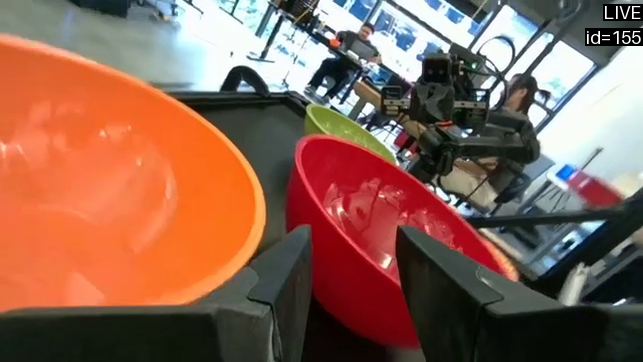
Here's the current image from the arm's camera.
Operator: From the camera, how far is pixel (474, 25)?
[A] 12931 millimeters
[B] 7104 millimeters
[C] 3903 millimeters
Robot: C
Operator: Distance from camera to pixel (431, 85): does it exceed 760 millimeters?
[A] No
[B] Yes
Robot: A
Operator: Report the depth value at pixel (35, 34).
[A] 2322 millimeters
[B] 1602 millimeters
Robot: A
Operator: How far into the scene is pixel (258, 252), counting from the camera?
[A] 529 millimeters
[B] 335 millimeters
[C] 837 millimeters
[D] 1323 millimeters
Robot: B
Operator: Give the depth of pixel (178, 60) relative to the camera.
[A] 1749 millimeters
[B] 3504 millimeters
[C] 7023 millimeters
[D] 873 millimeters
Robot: B
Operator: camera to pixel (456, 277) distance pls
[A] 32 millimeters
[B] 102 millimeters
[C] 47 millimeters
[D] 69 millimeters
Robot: D
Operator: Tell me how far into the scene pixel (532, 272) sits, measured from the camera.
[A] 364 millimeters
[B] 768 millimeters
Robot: B
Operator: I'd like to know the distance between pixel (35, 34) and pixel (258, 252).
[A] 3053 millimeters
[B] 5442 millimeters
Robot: A
